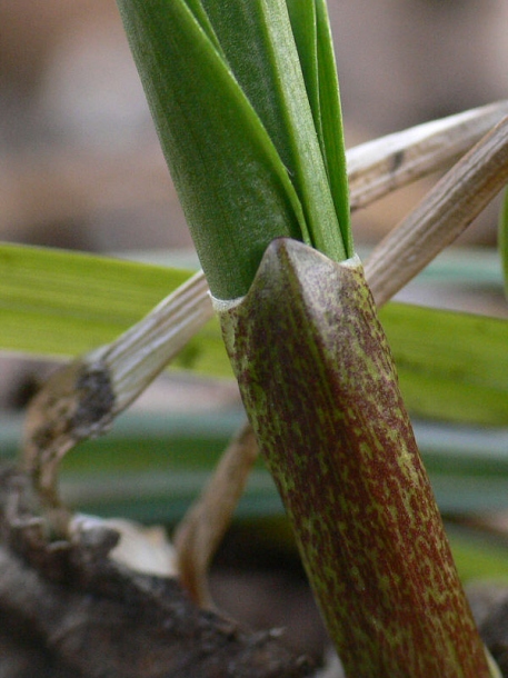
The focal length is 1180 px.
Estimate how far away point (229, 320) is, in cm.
9.1
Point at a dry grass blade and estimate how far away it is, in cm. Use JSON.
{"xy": [107, 382], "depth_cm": 11.3}
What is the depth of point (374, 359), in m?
0.09
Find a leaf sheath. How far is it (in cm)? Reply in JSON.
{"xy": [348, 467], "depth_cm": 9.1}
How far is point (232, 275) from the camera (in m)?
0.09
